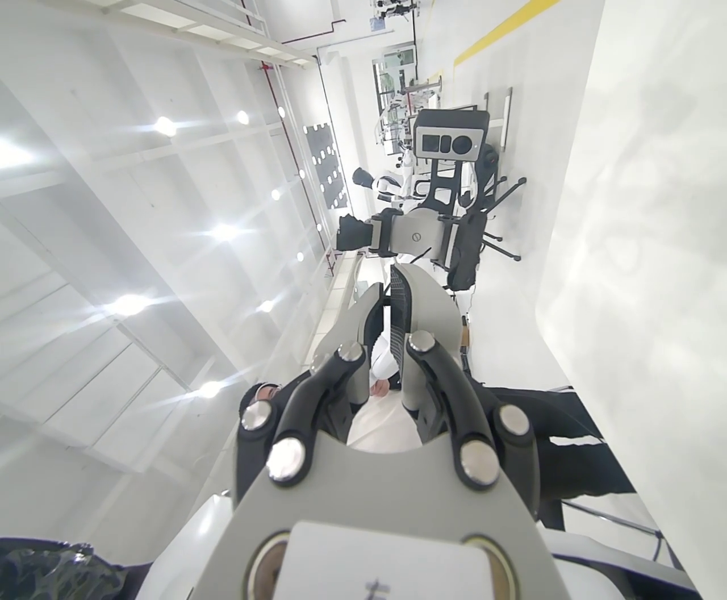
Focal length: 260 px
| the spot at pixel 576,34 depth value | 1.27 m. |
| closest between the spot at pixel 537,363 and the spot at pixel 622,511 | The spot at pixel 622,511. |
| camera range to the spot at pixel 435,319 | 0.10 m. |
